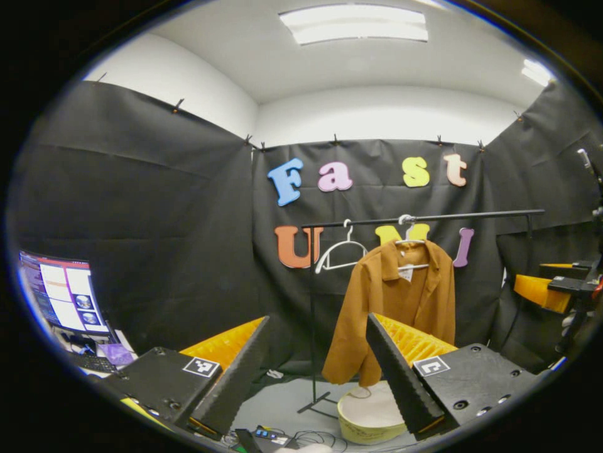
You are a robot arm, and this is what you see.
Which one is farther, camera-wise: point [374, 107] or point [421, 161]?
Point [374, 107].
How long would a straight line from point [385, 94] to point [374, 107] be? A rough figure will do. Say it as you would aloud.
One foot.
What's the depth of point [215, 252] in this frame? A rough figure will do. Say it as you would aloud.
Three feet.
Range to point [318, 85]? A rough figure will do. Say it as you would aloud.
Six feet.
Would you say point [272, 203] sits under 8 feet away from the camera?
Yes.
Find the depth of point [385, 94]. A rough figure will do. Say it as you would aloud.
Five feet.
